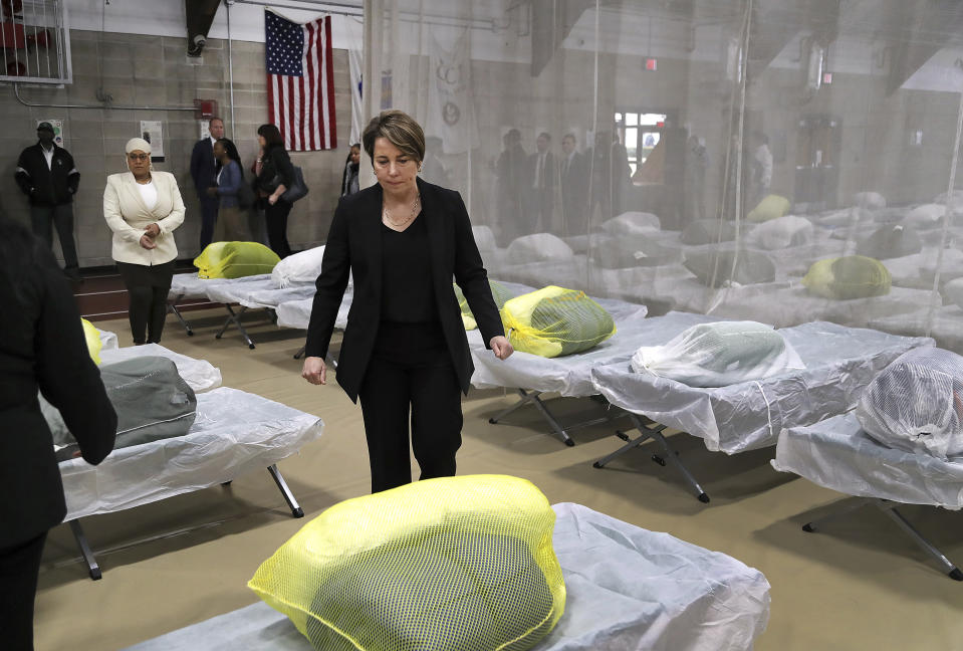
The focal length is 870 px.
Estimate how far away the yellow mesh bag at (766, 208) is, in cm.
444.9
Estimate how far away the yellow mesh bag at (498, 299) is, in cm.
453.1
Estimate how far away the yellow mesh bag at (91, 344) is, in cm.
339.1
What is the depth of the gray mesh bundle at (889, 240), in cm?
402.7
